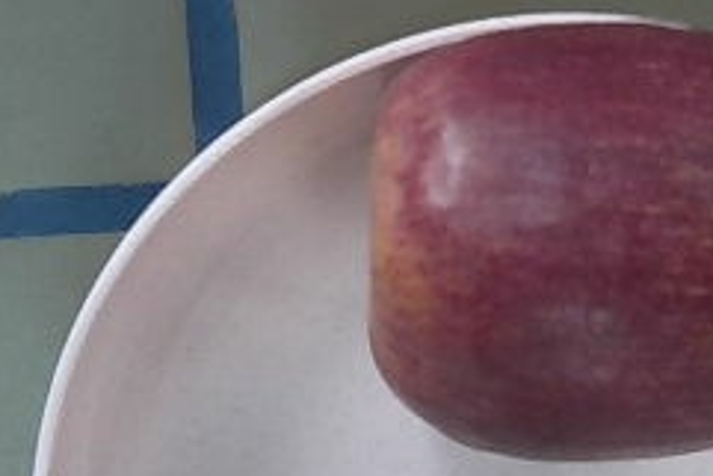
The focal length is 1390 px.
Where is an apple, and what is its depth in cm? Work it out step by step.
Pixel: (593, 190)
Endpoints: (591, 22), (591, 456)
Apparent span = 456 - 22 = 434 px
Real span ≈ 6.9 cm
Distance from the camera = focal length · real span / apparent span = 1390 · 6.9 / 434 = 22.1 cm
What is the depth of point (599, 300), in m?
0.203
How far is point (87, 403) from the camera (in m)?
0.259
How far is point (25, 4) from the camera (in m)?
0.267
